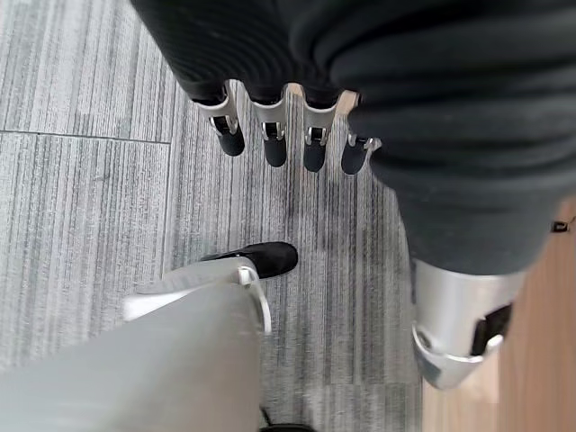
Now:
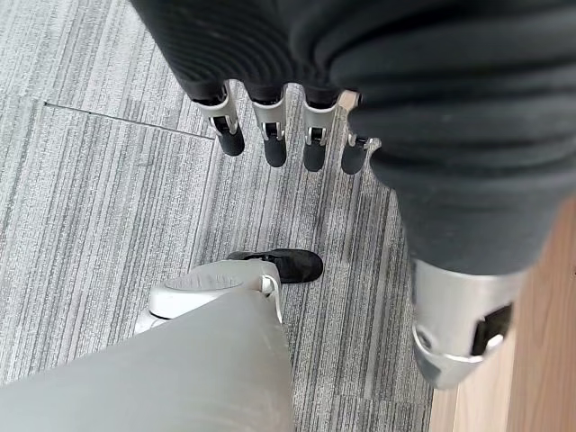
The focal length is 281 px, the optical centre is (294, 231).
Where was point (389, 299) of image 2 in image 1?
[368, 282]
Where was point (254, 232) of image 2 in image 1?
[224, 233]
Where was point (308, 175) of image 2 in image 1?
[272, 170]
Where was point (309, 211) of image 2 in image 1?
[277, 205]
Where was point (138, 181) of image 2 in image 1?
[96, 196]
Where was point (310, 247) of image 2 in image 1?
[283, 240]
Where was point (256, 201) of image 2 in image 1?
[221, 201]
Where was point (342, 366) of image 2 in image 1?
[329, 355]
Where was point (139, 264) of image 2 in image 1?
[108, 280]
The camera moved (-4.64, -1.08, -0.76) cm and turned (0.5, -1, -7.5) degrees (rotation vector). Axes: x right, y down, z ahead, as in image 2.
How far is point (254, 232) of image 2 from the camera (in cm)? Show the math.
In image 1: (224, 233)
Lens distortion: small
Without the rotation = (224, 233) rotated by (-0.5, 1, 7.5) degrees = (229, 227)
Disparity in x = 229 − 254 = -25 px
Pixels from centre = 229 − 294 = -65 px
Depth = (focal length × move right − pixels from centre × move ahead) ÷ disparity = (281 × (-4.64) − (-65) × (-0.76)) ÷ (-25) = (-1303.84 − 49.4) ÷ (-25) = -1353.24 ÷ (-25) = 54.1 cm
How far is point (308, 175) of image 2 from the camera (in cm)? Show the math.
In image 1: (272, 170)
Lens distortion: small
Without the rotation = (272, 170) rotated by (-0.5, 1, 7.5) degrees = (285, 171)
Disparity in x = 285 − 308 = -23 px
Pixels from centre = 285 − 294 = -9 px
Depth = (focal length × move right − pixels from centre × move ahead) ÷ disparity = (281 × (-4.64) − (-9) × (-0.76)) ÷ (-23) = (-1303.84 − 6.84) ÷ (-23) = -1310.68 ÷ (-23) = 57.0 cm
